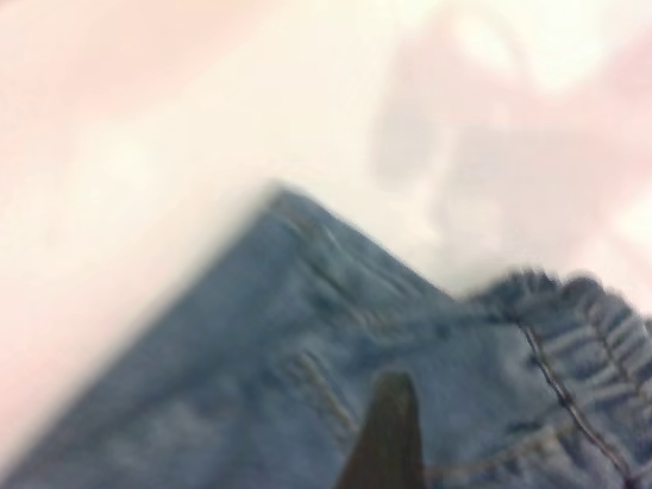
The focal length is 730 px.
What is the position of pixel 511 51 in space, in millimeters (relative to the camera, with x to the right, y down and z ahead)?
(101, -105, 400)

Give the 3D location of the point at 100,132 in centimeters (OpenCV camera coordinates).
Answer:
(-10.3, -5.1, 33.8)

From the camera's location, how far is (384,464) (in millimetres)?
94

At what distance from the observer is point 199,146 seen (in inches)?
13.52

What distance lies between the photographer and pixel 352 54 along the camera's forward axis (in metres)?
0.383

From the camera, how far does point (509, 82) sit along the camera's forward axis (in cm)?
39.0

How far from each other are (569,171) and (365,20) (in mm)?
134

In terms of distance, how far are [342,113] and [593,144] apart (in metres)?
0.132

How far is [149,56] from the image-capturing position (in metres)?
0.362

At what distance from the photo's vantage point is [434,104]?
0.376 meters

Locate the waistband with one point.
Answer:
(615,353)

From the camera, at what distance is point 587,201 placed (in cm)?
36.4

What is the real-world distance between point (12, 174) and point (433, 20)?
0.230m

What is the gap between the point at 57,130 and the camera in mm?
335

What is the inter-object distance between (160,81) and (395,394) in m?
0.278
